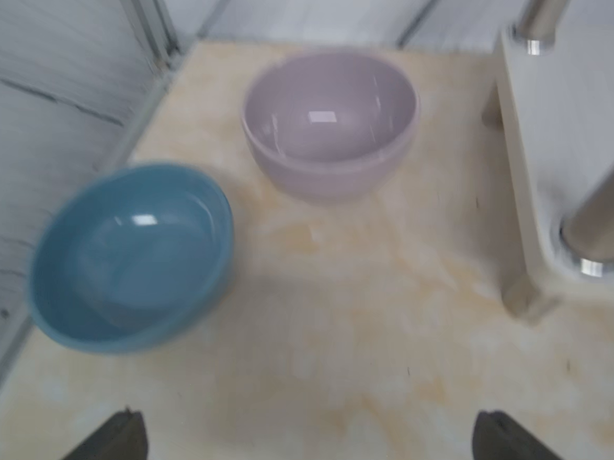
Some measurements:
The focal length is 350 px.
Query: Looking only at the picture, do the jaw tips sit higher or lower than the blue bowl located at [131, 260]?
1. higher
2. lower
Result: 2
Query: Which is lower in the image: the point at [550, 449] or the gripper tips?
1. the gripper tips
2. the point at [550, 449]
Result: 2
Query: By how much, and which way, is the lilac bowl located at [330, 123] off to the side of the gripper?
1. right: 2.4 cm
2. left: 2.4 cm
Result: 1
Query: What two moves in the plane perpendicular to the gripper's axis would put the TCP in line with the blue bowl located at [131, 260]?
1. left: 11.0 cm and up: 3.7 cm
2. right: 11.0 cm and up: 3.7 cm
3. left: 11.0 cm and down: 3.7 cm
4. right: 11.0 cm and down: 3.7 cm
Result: 3
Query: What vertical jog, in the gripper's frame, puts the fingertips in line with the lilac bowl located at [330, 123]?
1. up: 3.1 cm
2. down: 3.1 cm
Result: 1
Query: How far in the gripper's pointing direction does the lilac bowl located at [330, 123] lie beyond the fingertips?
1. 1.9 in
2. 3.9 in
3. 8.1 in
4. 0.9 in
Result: 3
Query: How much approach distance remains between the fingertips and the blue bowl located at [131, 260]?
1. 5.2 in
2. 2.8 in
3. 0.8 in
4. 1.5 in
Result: 1
